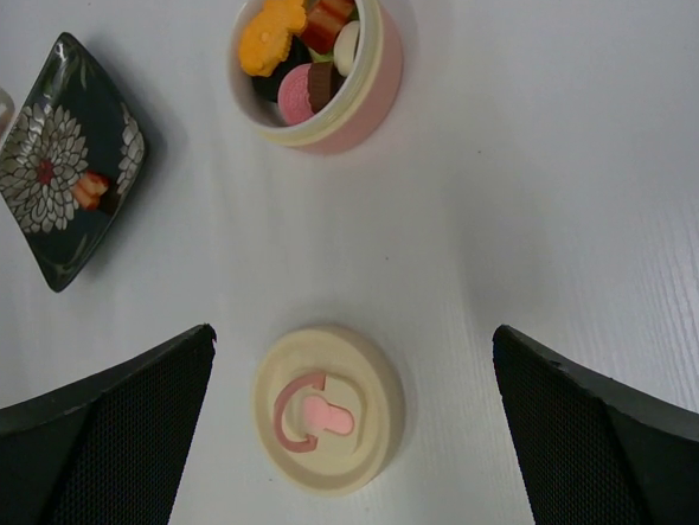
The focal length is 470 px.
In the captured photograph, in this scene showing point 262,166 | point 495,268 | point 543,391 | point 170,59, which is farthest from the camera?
point 170,59

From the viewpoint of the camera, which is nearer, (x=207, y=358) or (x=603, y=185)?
(x=207, y=358)

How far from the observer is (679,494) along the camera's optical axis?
6.2 centimetres

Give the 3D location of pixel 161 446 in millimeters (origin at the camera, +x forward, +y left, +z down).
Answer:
(112, 45, 44)

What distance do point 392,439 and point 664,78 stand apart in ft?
0.85

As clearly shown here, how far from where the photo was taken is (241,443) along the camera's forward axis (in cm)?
37.4

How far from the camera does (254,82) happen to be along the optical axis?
322 millimetres

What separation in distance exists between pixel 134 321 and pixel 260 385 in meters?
0.17

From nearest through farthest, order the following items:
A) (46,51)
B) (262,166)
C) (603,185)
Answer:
(603,185), (262,166), (46,51)

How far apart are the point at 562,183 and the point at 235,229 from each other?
0.25 m

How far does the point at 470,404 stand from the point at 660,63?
219 millimetres

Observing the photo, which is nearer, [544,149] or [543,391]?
[543,391]

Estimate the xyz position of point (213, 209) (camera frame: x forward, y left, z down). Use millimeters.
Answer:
(393, 114, -45)

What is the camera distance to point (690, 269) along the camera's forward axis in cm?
23.4

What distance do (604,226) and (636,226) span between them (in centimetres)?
1.6

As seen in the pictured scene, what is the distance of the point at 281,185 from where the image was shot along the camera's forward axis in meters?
0.36

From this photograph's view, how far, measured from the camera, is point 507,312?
10.91 inches

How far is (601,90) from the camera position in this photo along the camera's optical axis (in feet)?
0.84

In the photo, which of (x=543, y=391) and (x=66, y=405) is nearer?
(x=66, y=405)

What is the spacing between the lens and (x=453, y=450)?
0.29 meters

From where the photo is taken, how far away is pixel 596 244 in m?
0.26

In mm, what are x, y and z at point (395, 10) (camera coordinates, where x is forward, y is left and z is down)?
(317, -31, -173)

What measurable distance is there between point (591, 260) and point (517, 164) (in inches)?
2.78
